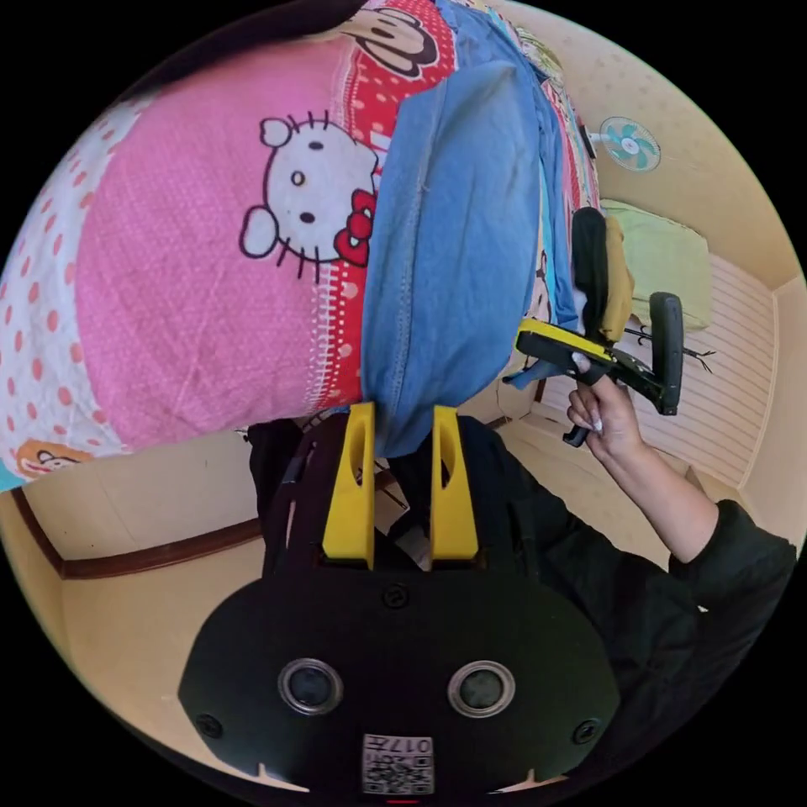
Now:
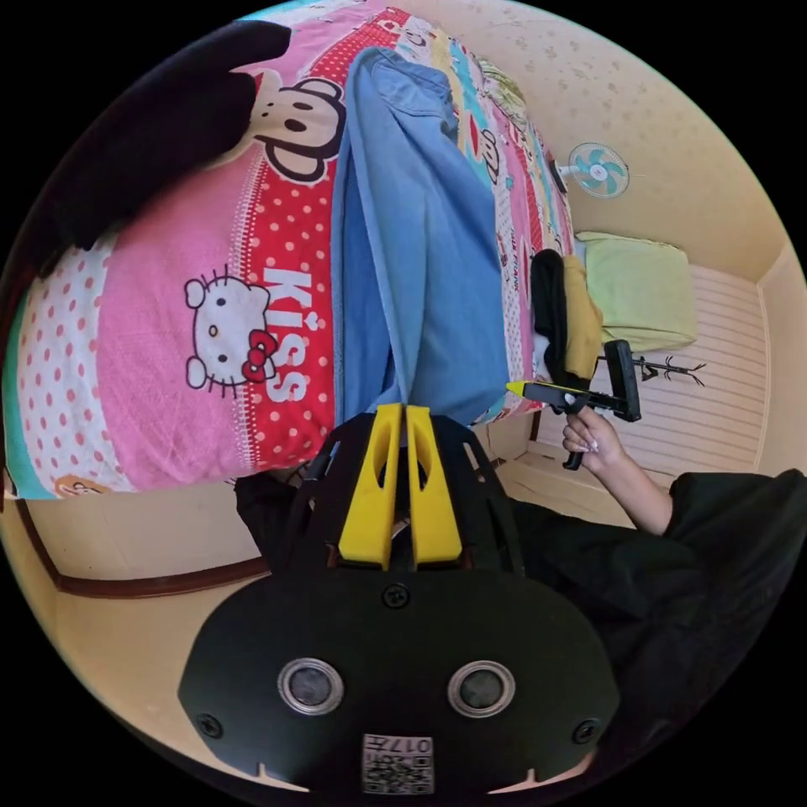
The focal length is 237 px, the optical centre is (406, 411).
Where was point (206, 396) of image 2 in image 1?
[270, 272]
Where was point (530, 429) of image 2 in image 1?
[536, 390]
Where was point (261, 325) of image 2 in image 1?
[369, 188]
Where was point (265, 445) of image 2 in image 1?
[347, 365]
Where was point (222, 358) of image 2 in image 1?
[306, 217]
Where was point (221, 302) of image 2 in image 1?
[316, 146]
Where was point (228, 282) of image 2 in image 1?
[328, 128]
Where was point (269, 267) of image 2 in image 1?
[376, 132]
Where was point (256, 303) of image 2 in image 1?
[363, 162]
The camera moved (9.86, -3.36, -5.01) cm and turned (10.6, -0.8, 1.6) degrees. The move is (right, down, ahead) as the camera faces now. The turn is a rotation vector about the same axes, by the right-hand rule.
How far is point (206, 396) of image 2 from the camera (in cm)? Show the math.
In image 1: (270, 272)
Lens distortion: too large to triangulate
Depth by eye: about 15.2 cm
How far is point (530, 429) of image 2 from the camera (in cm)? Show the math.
In image 1: (536, 390)
Lens distortion: too large to triangulate
Depth by eye: about 298.9 cm
